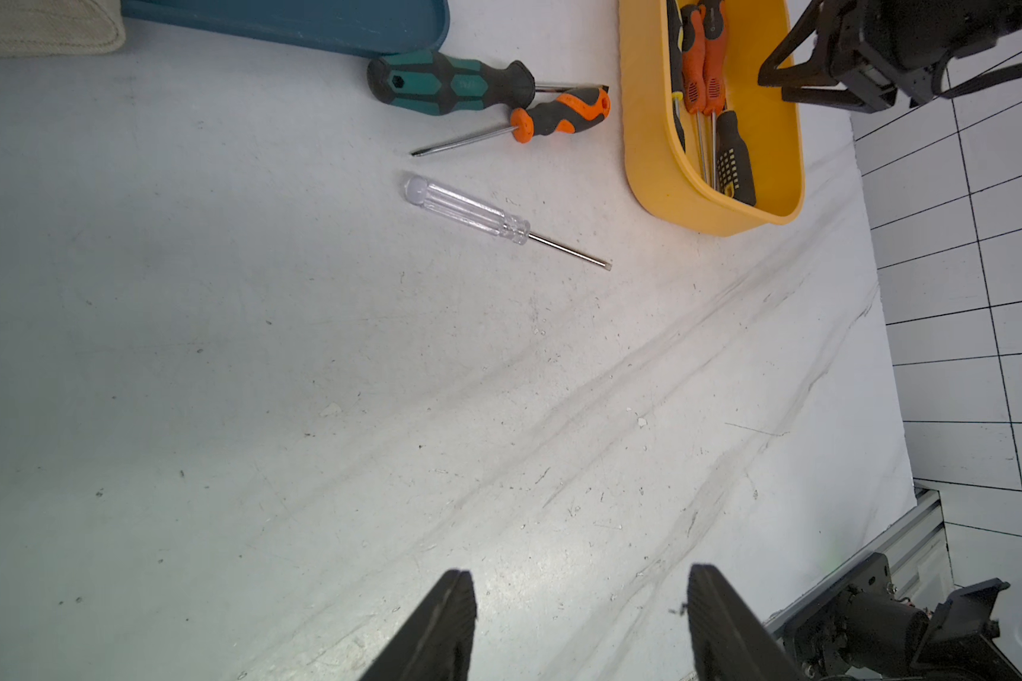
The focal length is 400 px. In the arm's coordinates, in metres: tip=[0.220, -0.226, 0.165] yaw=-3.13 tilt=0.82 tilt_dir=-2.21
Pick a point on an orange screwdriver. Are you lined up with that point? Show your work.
Orange screwdriver: pixel (561, 112)
Spot straight below the gripper: (421, 492)
Error right in the picture ≈ 0.074 m
Error up in the picture ≈ 0.231 m
Picture right, in the arm's axes = (cos(yaw), sin(yaw)) = (cos(-3.13), sin(-3.13)) = (-1.000, -0.012)
Picture up, in the arm's axes = (-sin(yaw), cos(yaw)) = (0.012, -1.000)
Move = error right · picture right + error up · picture up = 0.074 · (-1.000, -0.012) + 0.231 · (0.012, -1.000) = (-0.071, -0.232) m
New position = tip + move = (0.220, -0.226) + (-0.071, -0.232) = (0.149, -0.458) m
Length of the move = √((-0.071)² + (-0.232)²) = 0.243 m
Lined up (within 0.02 m)? 0.243 ≥ 0.02, so no
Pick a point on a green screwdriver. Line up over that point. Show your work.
Green screwdriver: pixel (454, 83)
Spot straight below the gripper: (421, 492)
Error right in the picture ≈ -0.001 m
Error up in the picture ≈ 0.213 m
Picture right, in the arm's axes = (cos(yaw), sin(yaw)) = (cos(-3.13), sin(-3.13)) = (-1.000, -0.012)
Picture up, in the arm's axes = (-sin(yaw), cos(yaw)) = (0.012, -1.000)
Move = error right · picture right + error up · picture up = -0.001 · (-1.000, -0.012) + 0.213 · (0.012, -1.000) = (0.004, -0.213) m
New position = tip + move = (0.220, -0.226) + (0.004, -0.213) = (0.224, -0.439) m
Length of the move = √(0.004² + (-0.213)²) = 0.213 m
Lined up to begin with (within 0.02 m)? 0.213 ≥ 0.02, so no
